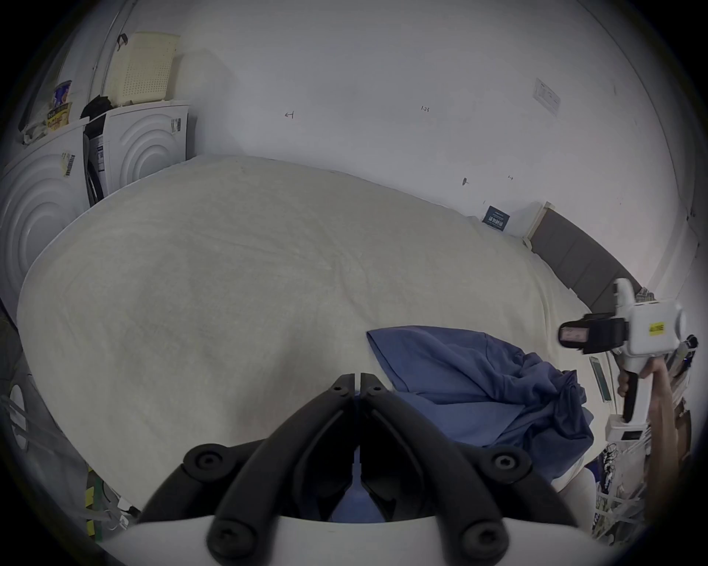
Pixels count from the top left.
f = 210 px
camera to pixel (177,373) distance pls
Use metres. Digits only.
0.151

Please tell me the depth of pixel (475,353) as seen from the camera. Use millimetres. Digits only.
244

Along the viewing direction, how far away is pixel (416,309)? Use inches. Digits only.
12.5

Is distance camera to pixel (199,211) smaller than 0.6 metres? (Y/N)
Y

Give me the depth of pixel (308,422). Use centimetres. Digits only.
6.5

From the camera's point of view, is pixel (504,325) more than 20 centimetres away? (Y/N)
Y

